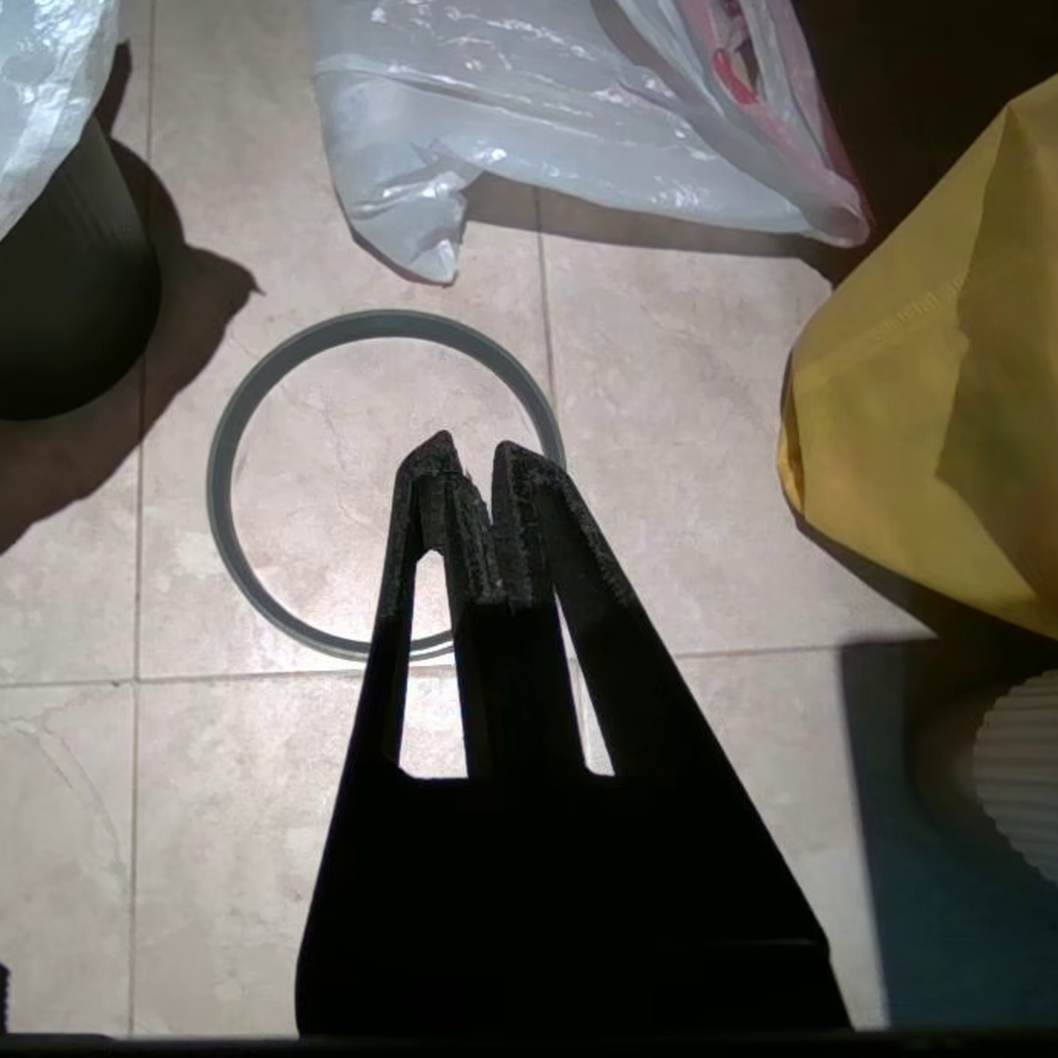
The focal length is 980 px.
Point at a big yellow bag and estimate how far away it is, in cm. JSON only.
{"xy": [1002, 463], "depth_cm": 52.6}
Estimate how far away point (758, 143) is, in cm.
63.8
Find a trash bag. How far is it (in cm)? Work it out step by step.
Position in the image: (587, 75)
Opposite edges: (323, 124), (814, 78)
Size in the image = sqrt((814 - 323)**2 + (124 - 78)**2) = 493 px
True size ~ 34.5 cm
Distance = focal length * true size / size in the image = 980 * 34.5 / 493 = 68.6 cm
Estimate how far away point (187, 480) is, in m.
0.694
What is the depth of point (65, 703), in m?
0.664
